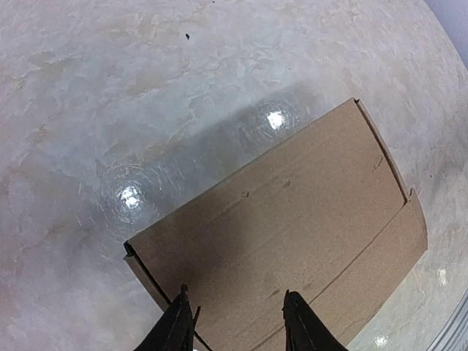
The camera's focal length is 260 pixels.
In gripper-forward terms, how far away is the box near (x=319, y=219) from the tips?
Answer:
2.3 inches.
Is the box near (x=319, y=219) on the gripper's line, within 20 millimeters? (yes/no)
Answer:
No.
